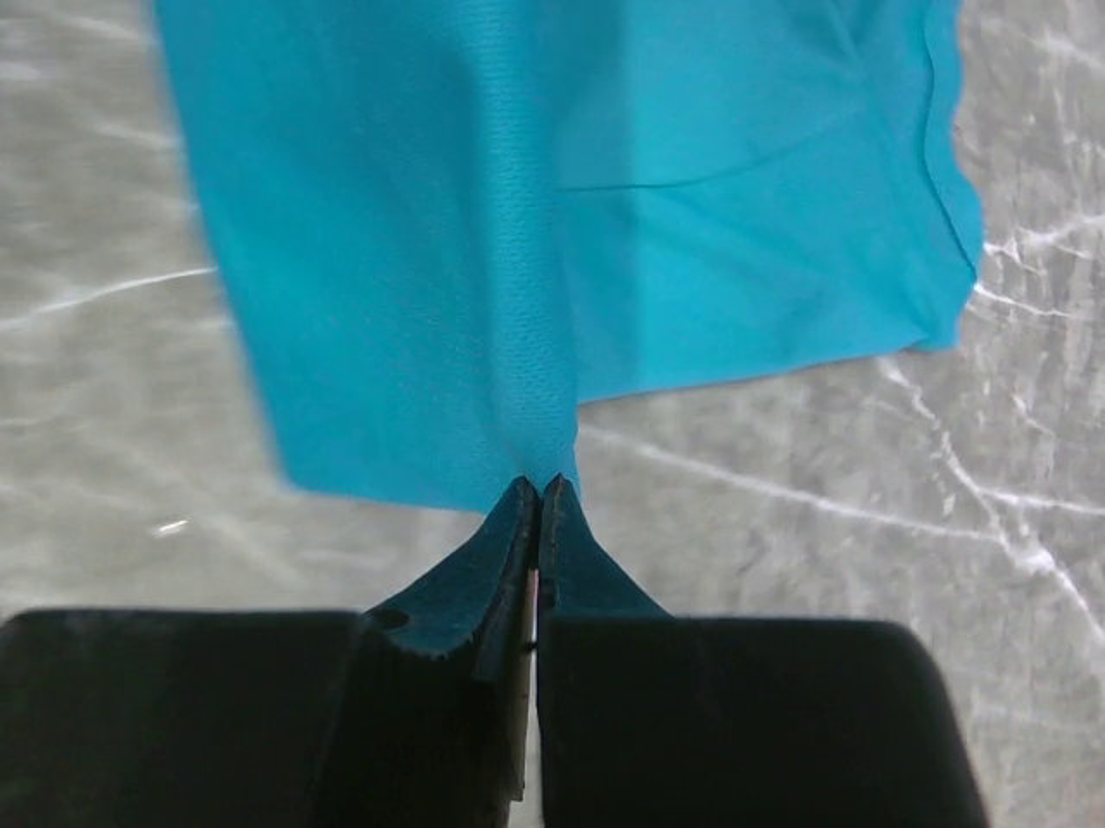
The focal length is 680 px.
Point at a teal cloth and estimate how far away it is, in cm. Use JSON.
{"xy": [442, 311], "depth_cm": 22.3}
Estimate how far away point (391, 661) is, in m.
0.040
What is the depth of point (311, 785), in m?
0.030
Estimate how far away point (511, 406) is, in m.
0.145
